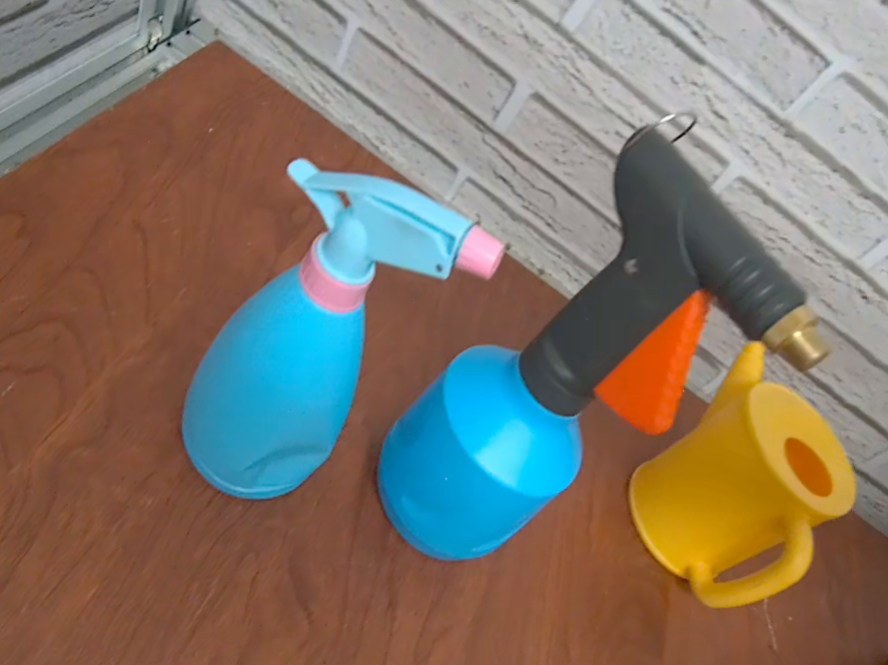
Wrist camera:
how long is the thing, the yellow watering can @ <752, 478>
Use centimetres. Roughly is fine. 14 centimeters
How far is the blue pressure sprayer @ <273, 386> from me, looking through this camera, in centimetres? Roughly is fine. 31 centimeters
